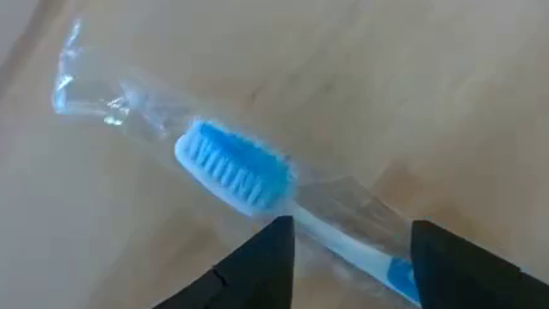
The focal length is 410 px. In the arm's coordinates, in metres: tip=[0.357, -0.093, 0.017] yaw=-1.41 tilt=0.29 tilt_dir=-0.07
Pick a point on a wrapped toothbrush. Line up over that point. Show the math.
Wrapped toothbrush: pixel (276, 191)
Going straight down, the gripper lands at: (348, 227)
Gap right in the picture ≈ -0.020 m
Gap up in the picture ≈ 0.011 m
Picture right, in the arm's axes = (cos(yaw), sin(yaw)) = (cos(-1.41), sin(-1.41)) = (0.160, -0.987)
Picture up, in the arm's axes = (-sin(yaw), cos(yaw)) = (0.987, 0.160)
Move = gap right · picture right + gap up · picture up = -0.020 · (0.160, -0.987) + 0.011 · (0.987, 0.160) = (0.008, 0.022) m
New position = tip + move = (0.357, -0.093) + (0.008, 0.022) = (0.365, -0.071) m
Distance to move = √(0.008² + 0.022²) = 0.023 m
Lined up before the move (within 0.02 m)? 0.023 ≥ 0.02, so no
